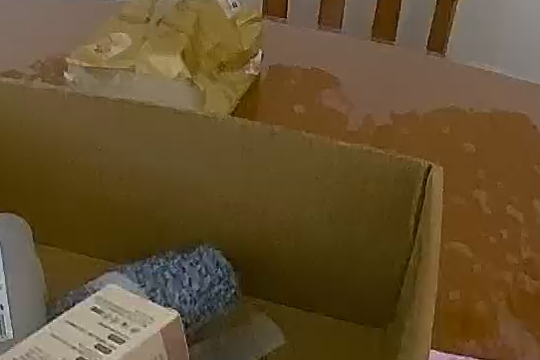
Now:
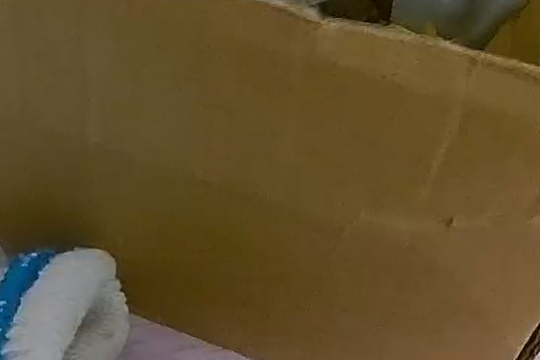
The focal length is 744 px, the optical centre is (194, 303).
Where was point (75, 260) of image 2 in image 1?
out of view
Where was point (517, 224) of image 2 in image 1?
out of view
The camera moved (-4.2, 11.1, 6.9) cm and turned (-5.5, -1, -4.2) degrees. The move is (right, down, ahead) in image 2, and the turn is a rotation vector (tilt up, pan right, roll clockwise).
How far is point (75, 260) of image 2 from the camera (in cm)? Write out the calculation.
Same point in image 1: out of view, so can't triangulate
Depth ~ 14.8 cm
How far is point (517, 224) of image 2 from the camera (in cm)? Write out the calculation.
Same point in image 1: out of view, so can't triangulate
Depth ~ 11.8 cm
